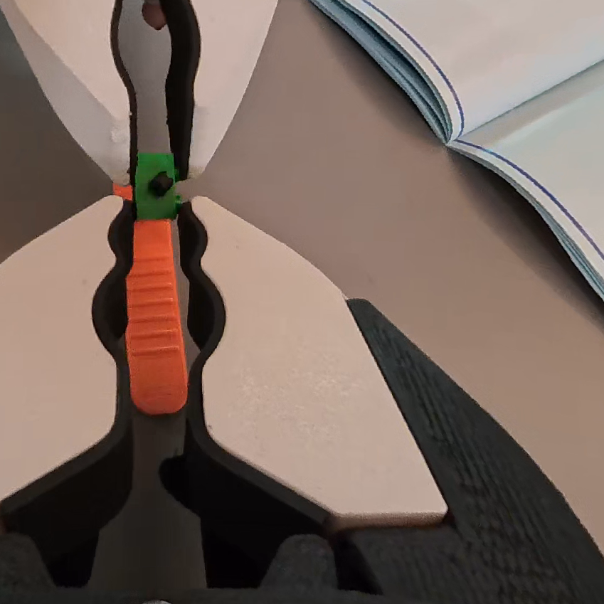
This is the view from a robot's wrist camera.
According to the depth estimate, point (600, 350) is 196 millimeters from the camera.
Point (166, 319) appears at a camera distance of 145 millimeters.
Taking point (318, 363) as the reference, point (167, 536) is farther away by 56 millimeters.
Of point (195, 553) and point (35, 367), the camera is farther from point (195, 553).
